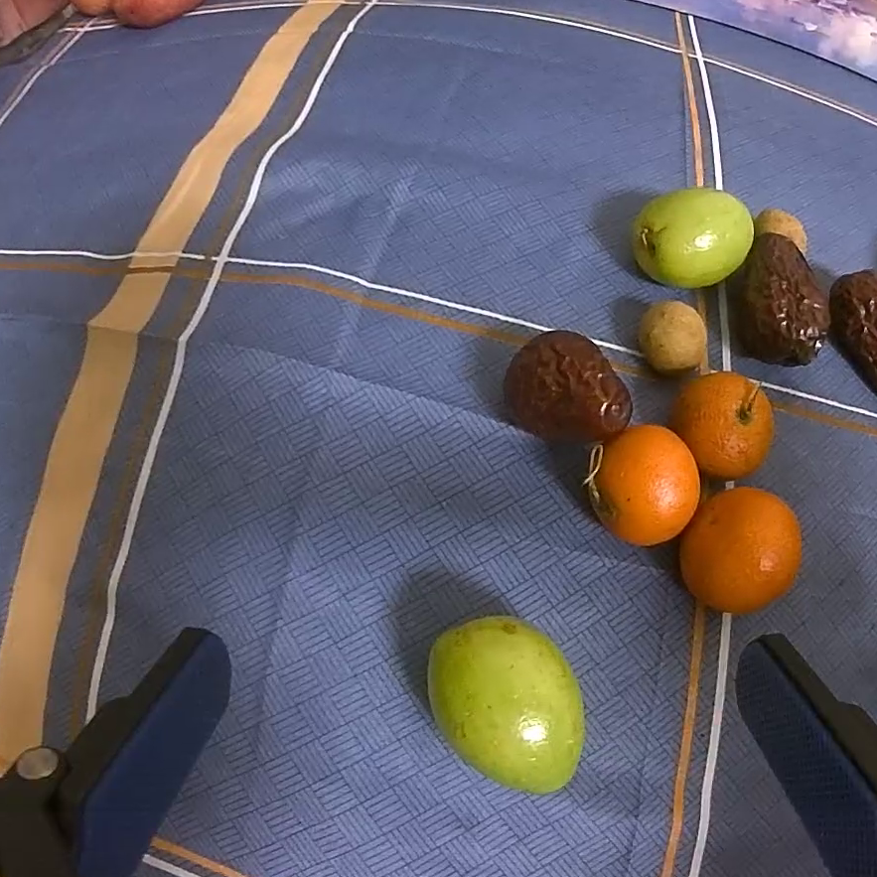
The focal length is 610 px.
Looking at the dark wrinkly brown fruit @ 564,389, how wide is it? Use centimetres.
I'd estimate 3.3 cm.
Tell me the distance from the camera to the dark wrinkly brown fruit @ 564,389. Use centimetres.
About 17.4 cm.
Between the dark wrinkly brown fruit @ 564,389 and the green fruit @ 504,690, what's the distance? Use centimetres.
Somewhere around 8.5 cm.
